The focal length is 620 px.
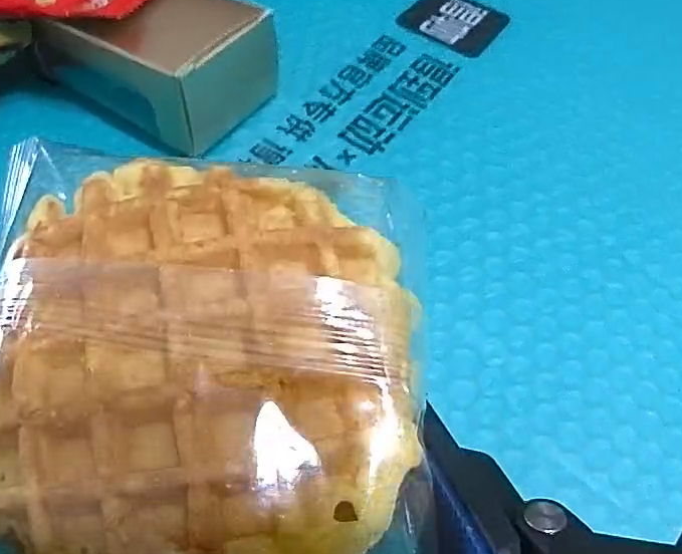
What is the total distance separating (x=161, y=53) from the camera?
169 mm

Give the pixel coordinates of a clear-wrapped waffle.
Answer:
(193, 389)

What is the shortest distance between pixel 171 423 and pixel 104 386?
0.01m

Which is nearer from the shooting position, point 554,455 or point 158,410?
point 158,410

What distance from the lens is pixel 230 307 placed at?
9.5 centimetres

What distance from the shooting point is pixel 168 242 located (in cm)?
10.1

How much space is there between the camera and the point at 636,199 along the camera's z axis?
0.19 metres

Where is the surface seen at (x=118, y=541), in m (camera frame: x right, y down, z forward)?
(-0.029, 0.038, 0.076)

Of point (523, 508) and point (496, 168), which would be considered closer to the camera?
point (523, 508)

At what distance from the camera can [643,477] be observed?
5.55 inches

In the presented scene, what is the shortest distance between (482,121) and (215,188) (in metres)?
0.13

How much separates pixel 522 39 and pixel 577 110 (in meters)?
0.04

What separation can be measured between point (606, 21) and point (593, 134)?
0.254ft

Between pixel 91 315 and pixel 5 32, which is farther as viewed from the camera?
pixel 5 32

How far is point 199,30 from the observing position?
6.87 inches

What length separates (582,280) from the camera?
172mm

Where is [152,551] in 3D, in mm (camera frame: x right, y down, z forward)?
(-24, 38, 76)

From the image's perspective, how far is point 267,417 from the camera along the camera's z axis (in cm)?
8.7
